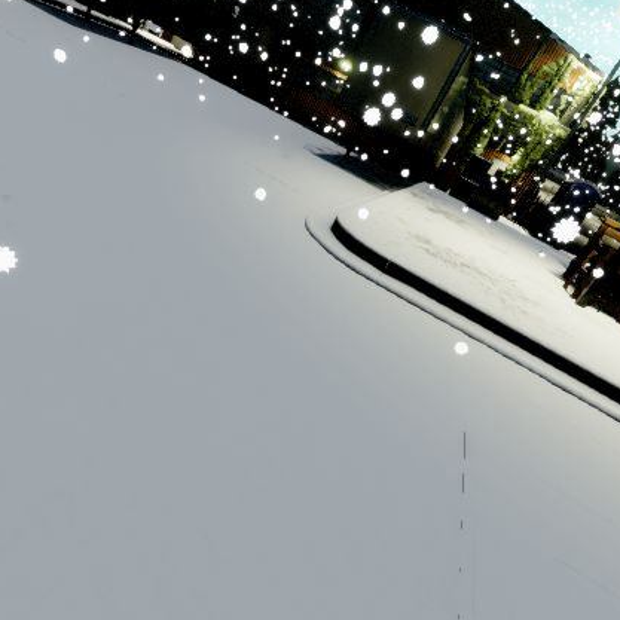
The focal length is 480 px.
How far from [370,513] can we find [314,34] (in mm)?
30440

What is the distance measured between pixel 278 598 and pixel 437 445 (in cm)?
186

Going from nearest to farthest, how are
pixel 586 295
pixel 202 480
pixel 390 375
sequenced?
pixel 202 480
pixel 390 375
pixel 586 295

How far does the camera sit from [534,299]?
8.37 m

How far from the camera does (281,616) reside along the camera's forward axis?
176cm

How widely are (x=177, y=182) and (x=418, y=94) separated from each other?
967 cm

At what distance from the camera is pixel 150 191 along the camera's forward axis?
523 cm

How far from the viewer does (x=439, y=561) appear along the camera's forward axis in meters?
2.40

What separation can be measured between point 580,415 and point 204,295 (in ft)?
13.7

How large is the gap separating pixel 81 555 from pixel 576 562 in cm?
281

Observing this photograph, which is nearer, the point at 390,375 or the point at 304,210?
the point at 390,375

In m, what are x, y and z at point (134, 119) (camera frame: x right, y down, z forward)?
(-2.95, -3.15, 7.96)

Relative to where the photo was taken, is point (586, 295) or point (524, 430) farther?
point (586, 295)

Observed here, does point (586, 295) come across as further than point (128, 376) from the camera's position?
Yes

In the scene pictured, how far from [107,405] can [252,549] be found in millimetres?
975

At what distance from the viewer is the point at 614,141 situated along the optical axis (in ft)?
157

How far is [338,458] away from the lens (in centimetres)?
272

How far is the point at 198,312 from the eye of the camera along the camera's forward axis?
344 centimetres

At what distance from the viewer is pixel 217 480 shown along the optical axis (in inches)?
85.5

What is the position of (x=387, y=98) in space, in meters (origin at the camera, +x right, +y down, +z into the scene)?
(0.94, -2.61, 6.18)

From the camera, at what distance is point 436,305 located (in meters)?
6.10

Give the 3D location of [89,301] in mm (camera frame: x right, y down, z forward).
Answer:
(-1405, -51, 2947)

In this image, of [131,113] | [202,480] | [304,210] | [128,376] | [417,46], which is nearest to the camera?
[202,480]
